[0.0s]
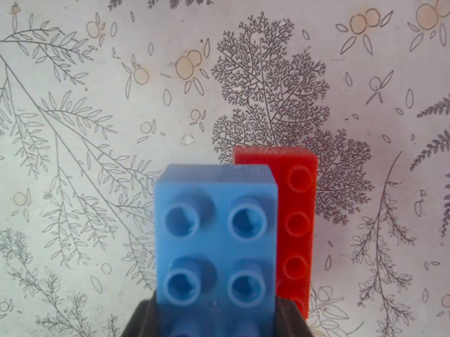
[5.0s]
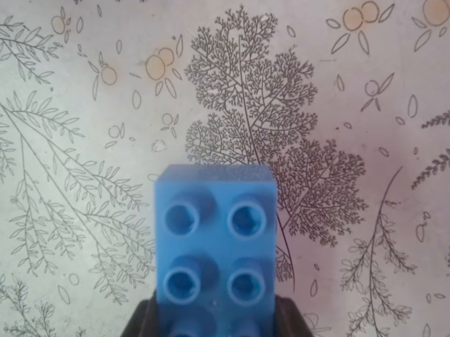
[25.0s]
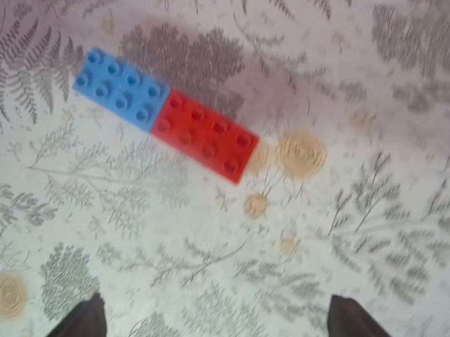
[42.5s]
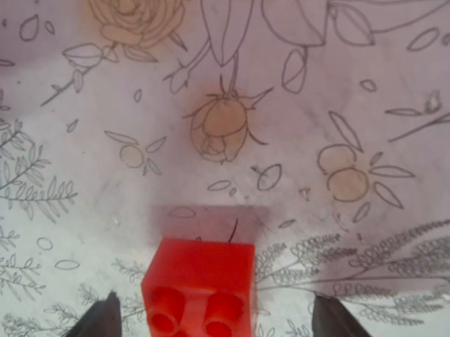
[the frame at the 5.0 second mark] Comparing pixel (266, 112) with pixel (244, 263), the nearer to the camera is pixel (244, 263).
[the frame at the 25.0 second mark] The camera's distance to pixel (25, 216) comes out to twenty-nine centimetres.
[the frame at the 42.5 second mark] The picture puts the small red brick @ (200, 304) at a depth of nine centimetres.
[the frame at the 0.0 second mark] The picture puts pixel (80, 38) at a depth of sixteen centimetres.
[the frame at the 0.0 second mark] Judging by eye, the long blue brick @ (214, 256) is nine centimetres from the camera.
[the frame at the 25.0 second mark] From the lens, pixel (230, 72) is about twenty-seven centimetres away.
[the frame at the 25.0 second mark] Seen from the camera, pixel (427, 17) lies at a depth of twenty-five centimetres.
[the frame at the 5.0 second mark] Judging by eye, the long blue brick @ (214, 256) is nine centimetres from the camera.
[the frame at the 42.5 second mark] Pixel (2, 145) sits ten centimetres from the camera.
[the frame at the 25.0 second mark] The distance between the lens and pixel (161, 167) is twenty-seven centimetres.
